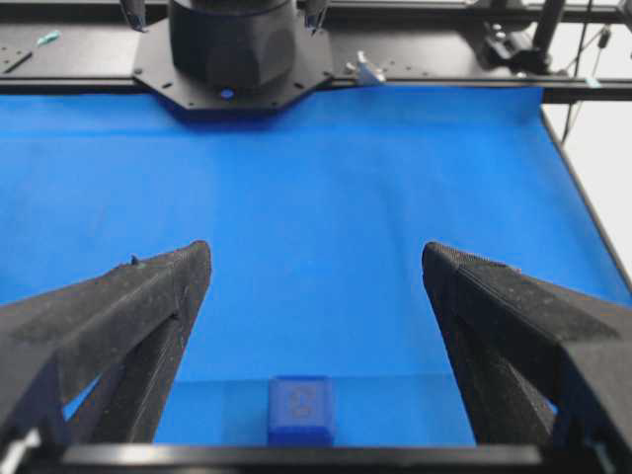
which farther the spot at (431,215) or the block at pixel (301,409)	The spot at (431,215)
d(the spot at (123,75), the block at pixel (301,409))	411mm
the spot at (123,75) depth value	630mm
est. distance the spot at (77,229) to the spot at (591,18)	672mm
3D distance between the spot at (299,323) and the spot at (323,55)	320mm
